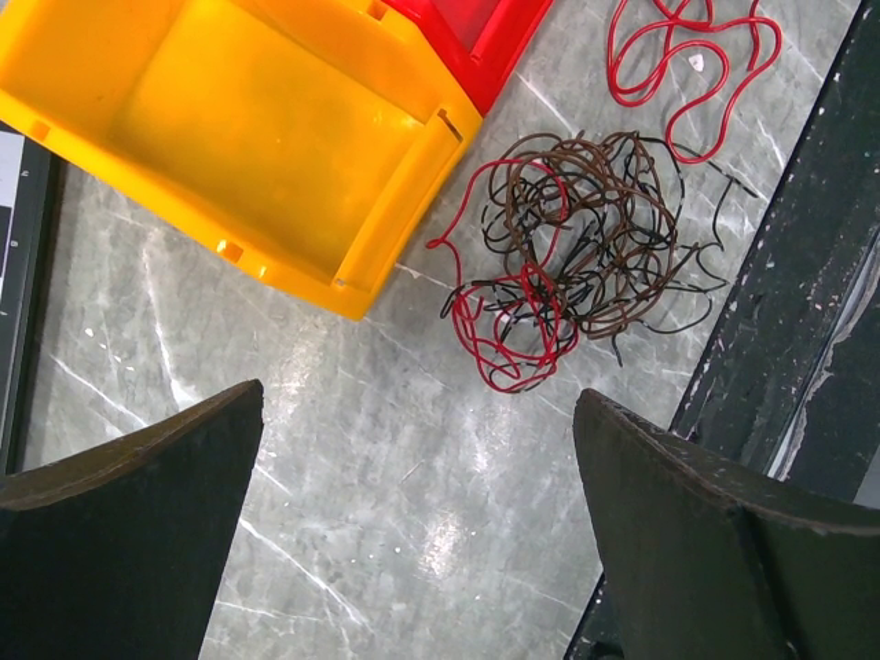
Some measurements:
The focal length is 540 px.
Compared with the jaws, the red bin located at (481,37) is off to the right.
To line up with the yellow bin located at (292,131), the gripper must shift left.
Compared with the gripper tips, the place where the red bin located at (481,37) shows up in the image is higher.
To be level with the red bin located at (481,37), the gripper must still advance 18.4 cm.
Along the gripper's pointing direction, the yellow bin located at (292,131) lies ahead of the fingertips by 18.5 cm.
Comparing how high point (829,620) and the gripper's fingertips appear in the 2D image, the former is lower.
